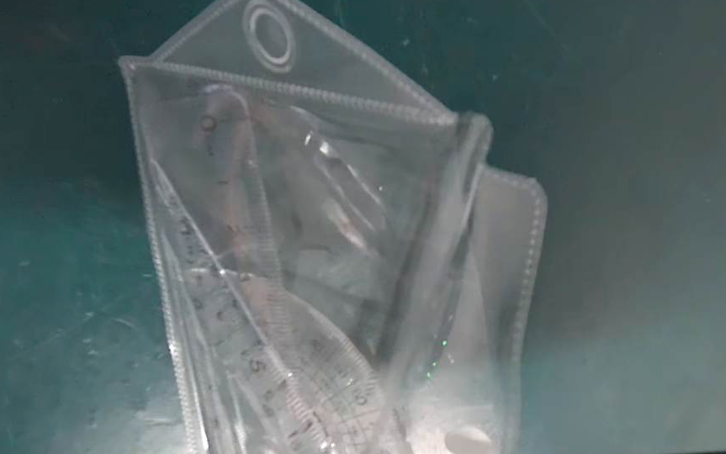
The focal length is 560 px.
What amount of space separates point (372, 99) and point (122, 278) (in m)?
0.069

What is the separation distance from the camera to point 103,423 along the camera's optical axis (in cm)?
14.0

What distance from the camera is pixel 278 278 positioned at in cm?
14.0

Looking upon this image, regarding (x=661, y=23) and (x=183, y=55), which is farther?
(x=661, y=23)

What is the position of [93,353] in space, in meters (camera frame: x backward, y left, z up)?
(-0.137, 0.061, -0.028)

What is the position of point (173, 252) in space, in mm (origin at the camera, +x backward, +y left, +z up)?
(-137, 42, -7)

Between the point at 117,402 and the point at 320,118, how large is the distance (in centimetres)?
8.0

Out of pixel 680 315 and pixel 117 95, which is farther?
pixel 680 315

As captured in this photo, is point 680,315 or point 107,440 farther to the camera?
point 680,315

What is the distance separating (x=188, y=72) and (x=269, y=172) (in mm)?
25

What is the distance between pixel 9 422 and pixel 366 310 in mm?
84

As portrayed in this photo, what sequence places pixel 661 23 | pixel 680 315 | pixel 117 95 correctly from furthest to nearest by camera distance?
pixel 680 315 > pixel 661 23 > pixel 117 95

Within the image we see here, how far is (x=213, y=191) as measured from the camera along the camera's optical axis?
13.7 centimetres

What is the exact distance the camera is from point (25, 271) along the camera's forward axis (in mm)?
132

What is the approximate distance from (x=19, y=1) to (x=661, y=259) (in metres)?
0.178

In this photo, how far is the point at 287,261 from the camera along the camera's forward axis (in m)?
0.141

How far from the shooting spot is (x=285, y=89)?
138 millimetres

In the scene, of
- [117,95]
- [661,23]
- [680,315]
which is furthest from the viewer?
[680,315]

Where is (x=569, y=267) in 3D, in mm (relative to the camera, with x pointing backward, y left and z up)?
(-167, -64, -12)

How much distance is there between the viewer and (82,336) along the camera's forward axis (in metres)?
0.136

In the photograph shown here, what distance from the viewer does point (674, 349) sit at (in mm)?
185

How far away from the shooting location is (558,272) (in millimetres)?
167
